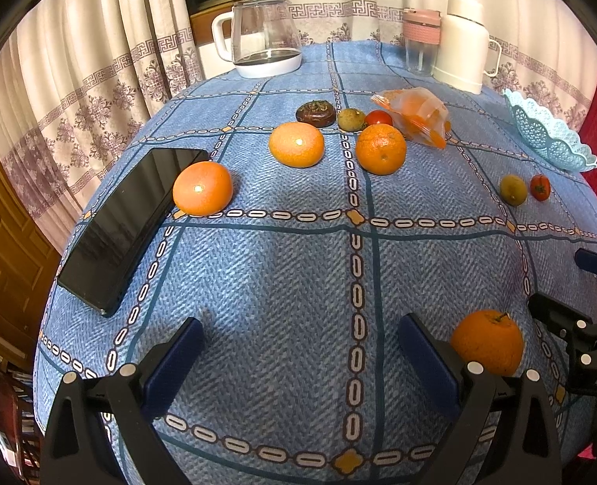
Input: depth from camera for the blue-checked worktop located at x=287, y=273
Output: ~4.9 in
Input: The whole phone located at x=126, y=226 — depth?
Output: ~5.7 in
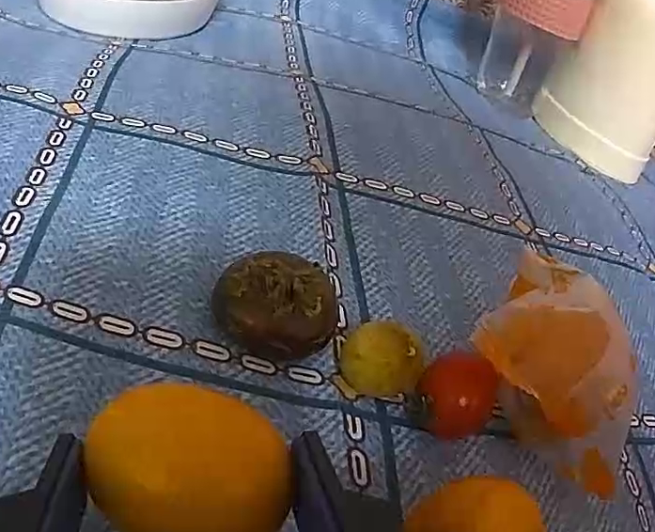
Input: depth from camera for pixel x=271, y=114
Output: ~12.6 in
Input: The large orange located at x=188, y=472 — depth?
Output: ~3.9 in
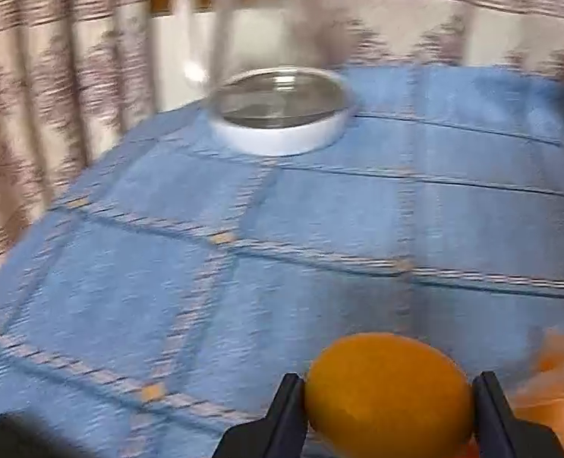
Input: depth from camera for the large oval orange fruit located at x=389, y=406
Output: ~3.9 in
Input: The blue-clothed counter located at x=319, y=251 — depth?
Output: ~12.3 in
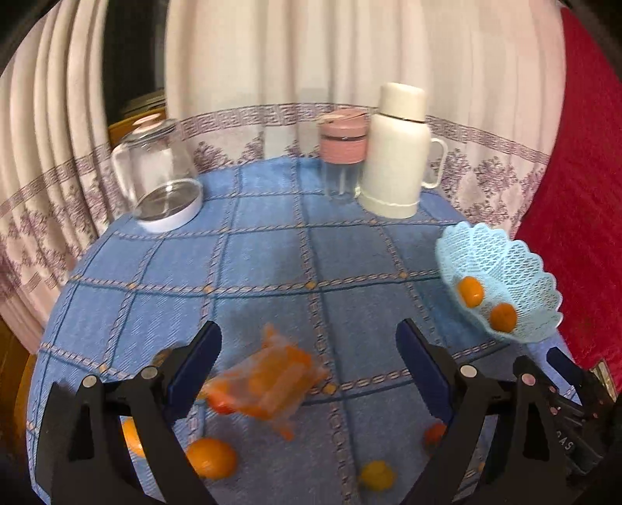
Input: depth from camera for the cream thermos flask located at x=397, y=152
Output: ~13.8 in
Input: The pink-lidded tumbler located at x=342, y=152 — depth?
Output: ~14.6 in
